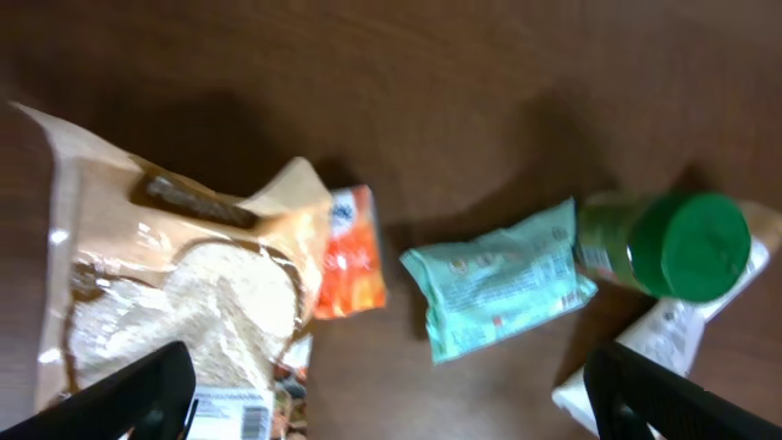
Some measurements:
To pick up the ribbed green lid, how wide is it across?
A) 73 mm B) 138 mm
-> A) 73 mm
what is distance of the orange pouch to the camera
A) 491 mm B) 242 mm C) 119 mm D) 999 mm
-> B) 242 mm
How far does the camera sit from the ribbed green lid?
A) 227 mm B) 722 mm C) 405 mm
-> A) 227 mm
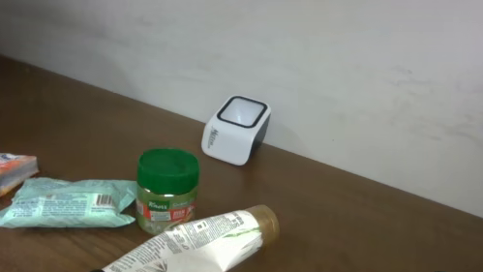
what is distance of the tube to the camera
A) 300 mm B) 577 mm
-> A) 300 mm
How far does the camera sit from the ribbed green lid?
A) 683 mm B) 2817 mm C) 1387 mm D) 336 mm
-> D) 336 mm
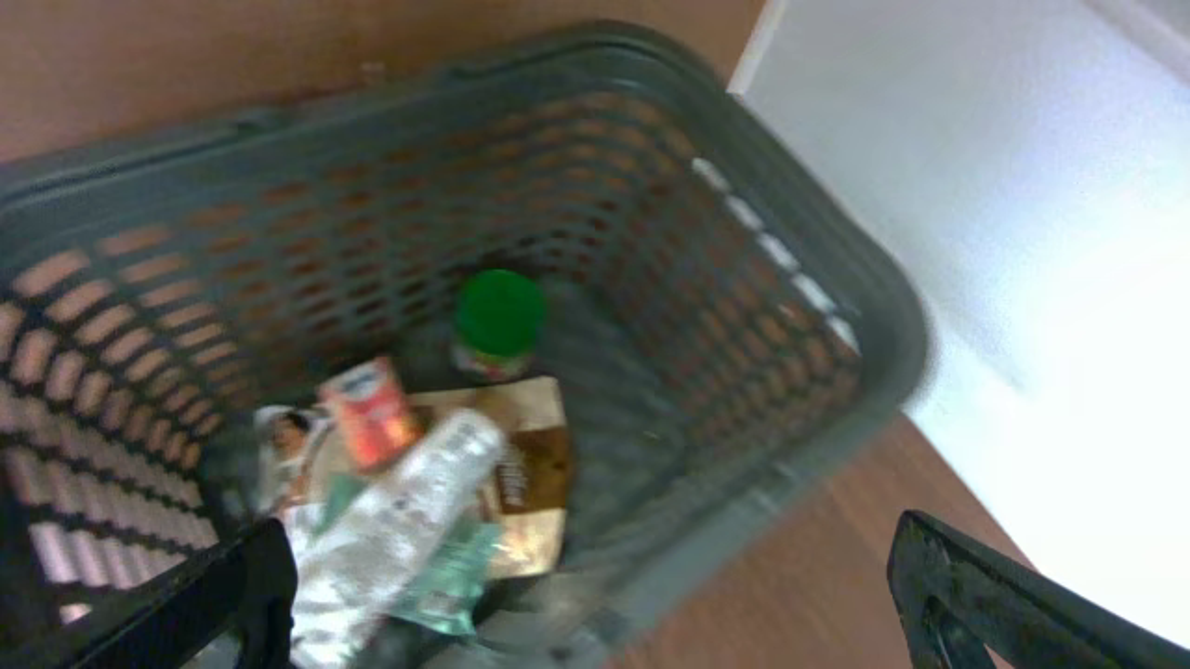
what is distance of the ribbed green lid to the camera
A) 741 mm B) 469 mm
-> B) 469 mm
